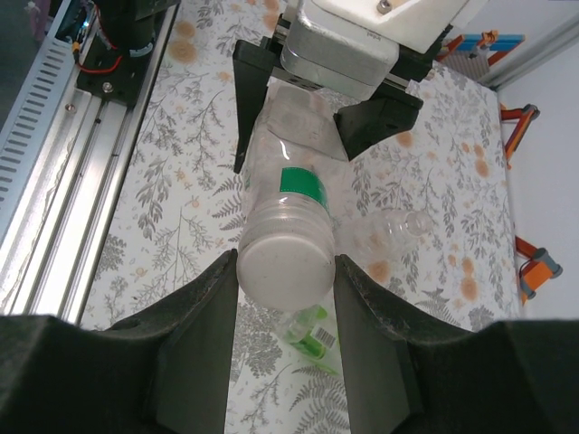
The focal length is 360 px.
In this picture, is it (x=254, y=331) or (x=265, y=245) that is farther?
(x=254, y=331)

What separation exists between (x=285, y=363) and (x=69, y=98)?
0.42 m

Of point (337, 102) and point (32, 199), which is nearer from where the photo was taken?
point (32, 199)

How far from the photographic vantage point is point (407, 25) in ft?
0.42

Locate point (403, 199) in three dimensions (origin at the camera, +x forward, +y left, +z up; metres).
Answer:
(0.615, -0.195, 0.028)

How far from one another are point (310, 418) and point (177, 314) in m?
0.43

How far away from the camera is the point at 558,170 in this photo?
70.1cm

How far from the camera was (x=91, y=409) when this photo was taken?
46 millimetres

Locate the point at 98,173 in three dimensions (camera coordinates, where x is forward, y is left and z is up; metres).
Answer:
(0.422, 0.231, 0.051)

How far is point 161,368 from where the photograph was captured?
0.06 meters

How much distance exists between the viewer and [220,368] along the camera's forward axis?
0.11 metres

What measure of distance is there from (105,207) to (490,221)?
67.3 cm

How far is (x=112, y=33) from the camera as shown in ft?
1.43

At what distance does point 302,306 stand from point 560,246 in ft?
2.37

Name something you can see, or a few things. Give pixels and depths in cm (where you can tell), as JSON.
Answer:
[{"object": "white cap", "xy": [282, 262], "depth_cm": 13.4}, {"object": "green label band", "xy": [302, 183]}, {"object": "green bottle", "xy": [314, 336], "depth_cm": 41.5}]

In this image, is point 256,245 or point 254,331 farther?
point 254,331

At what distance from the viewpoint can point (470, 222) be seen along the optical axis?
670mm

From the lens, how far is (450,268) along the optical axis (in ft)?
2.02
